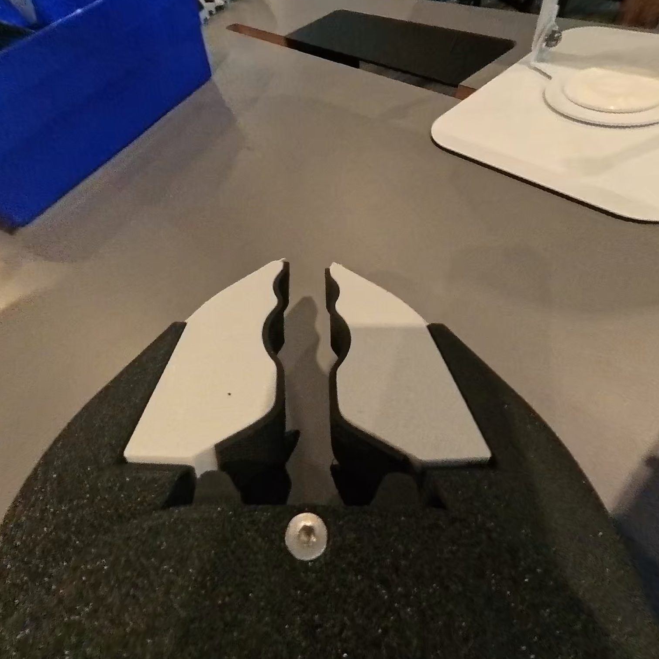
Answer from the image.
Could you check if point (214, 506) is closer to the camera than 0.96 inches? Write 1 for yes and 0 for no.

0

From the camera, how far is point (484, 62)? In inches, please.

12.2 inches.

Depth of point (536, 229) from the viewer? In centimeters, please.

20.7 centimeters.

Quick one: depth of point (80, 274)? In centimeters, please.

23.2 centimeters.

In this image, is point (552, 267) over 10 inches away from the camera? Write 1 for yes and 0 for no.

0

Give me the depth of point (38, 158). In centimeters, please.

25.2 centimeters.

